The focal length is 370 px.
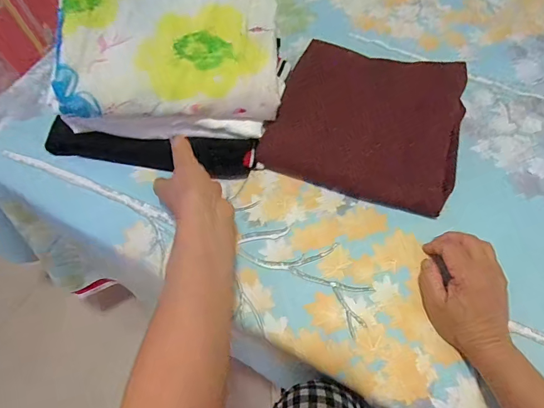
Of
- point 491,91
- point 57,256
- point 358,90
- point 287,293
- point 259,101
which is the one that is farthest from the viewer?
point 57,256

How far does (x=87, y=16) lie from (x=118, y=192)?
0.656ft

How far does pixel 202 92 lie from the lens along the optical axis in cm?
42.9

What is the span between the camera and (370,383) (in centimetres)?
36.2

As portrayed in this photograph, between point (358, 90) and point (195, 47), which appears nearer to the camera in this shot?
point (195, 47)

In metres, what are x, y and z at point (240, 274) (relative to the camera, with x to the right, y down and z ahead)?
(-0.036, 0.082, 0.418)

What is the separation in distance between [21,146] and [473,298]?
1.920 ft

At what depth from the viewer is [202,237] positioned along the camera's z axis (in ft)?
1.12

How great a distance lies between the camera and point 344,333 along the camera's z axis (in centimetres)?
38.3

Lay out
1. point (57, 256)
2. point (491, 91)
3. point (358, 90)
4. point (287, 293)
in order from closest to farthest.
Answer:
1. point (287, 293)
2. point (358, 90)
3. point (491, 91)
4. point (57, 256)

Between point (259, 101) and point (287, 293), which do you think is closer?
point (287, 293)

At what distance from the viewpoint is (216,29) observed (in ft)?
1.48

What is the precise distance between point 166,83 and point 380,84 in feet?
0.91

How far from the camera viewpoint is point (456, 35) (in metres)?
0.62

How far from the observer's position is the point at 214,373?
297mm

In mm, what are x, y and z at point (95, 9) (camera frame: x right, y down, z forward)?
(-200, -219, 442)

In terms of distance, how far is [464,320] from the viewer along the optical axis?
0.36 meters

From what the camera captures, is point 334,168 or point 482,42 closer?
point 334,168

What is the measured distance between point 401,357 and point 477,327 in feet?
0.26

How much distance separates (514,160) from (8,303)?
139.8 cm

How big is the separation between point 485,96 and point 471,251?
0.29m

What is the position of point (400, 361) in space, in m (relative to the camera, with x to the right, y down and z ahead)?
(0.133, 0.164, 0.368)

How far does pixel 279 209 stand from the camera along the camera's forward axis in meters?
0.46
